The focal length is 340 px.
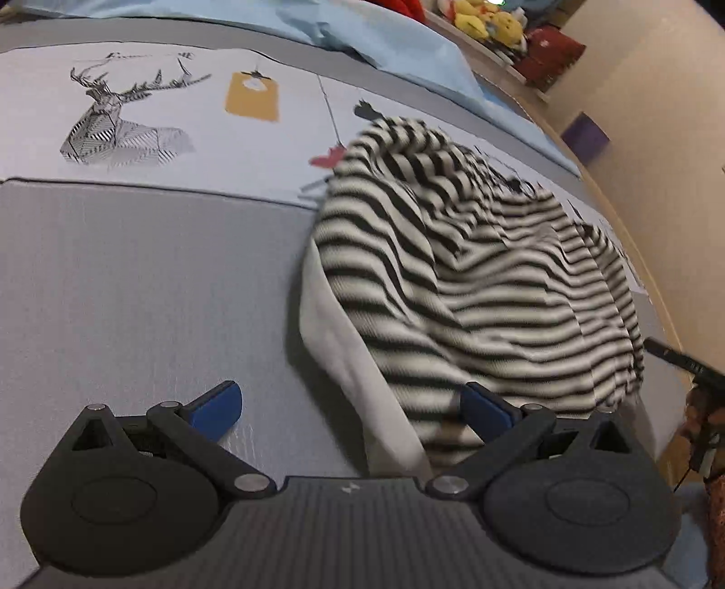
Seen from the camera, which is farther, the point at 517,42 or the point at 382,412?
the point at 517,42

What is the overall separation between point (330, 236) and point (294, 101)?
27.9 cm

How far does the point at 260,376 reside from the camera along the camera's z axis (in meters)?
0.18

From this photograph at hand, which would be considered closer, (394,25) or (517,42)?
(394,25)

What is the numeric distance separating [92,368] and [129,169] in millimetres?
158

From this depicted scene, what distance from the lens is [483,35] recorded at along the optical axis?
3.392ft

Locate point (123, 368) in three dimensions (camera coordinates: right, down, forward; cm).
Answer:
(-12.2, 3.5, 14.7)

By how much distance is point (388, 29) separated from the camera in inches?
22.06

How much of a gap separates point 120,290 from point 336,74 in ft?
1.62

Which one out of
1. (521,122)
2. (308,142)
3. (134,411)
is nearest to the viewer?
(134,411)

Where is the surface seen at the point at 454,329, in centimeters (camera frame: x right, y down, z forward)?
(6.1, 1.6, 19.9)

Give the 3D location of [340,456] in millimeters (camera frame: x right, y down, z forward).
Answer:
(-7, 88, 180)

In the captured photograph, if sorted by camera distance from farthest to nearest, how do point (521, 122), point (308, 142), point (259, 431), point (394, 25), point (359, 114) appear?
point (521, 122)
point (394, 25)
point (359, 114)
point (308, 142)
point (259, 431)

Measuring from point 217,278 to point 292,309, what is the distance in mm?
52

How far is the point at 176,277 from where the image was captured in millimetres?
187

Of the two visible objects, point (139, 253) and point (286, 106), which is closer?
point (139, 253)

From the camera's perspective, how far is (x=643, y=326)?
592 mm

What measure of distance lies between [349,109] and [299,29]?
1.025 ft

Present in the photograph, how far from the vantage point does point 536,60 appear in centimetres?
114.4

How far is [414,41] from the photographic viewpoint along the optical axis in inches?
23.12

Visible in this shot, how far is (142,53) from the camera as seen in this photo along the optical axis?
0.955 feet

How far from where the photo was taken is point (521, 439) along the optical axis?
7.5 cm

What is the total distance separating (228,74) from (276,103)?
0.09 metres
